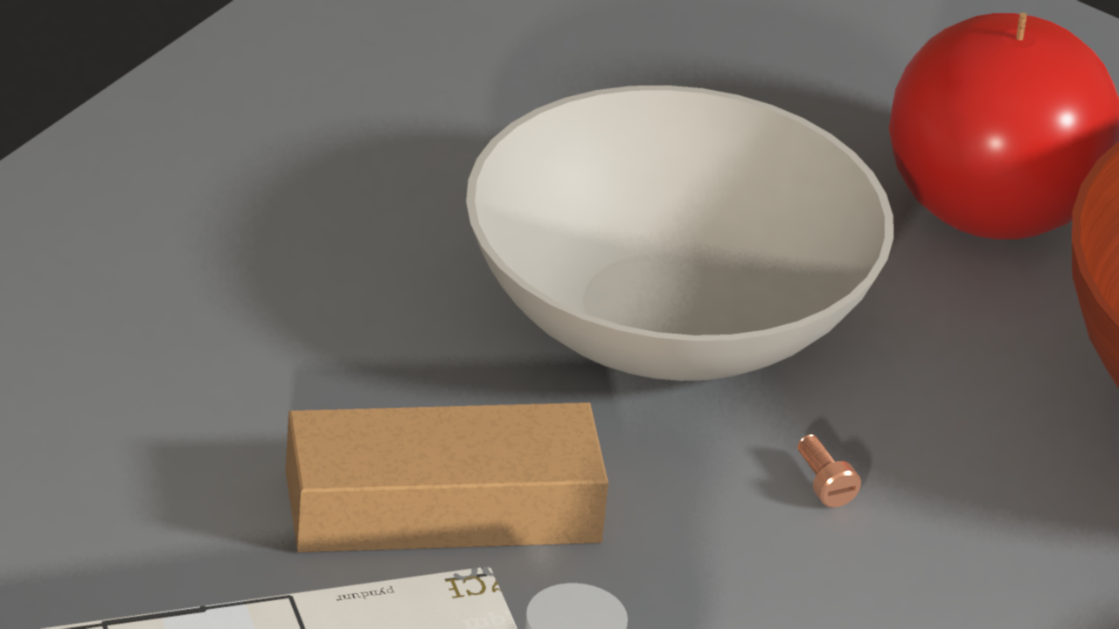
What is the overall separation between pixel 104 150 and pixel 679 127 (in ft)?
0.684

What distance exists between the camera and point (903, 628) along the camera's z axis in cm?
165.5

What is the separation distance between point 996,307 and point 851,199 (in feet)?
0.219

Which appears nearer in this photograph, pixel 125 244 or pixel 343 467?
pixel 343 467

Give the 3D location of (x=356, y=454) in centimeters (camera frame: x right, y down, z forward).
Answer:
(-6.7, 4.6, 166.2)

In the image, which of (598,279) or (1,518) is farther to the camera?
(598,279)

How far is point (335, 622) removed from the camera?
1.578 metres

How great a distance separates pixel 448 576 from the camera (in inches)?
62.99

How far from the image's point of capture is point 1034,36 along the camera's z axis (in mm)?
1799

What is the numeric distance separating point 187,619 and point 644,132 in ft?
1.052

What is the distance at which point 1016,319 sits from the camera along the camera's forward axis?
1793 mm

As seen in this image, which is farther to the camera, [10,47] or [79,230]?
[10,47]

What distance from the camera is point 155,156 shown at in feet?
6.008

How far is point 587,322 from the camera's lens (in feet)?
5.571

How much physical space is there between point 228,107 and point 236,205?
0.060m

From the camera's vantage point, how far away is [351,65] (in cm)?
188.6

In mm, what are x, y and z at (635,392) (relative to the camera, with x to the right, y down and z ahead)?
(26, 27, 1743)
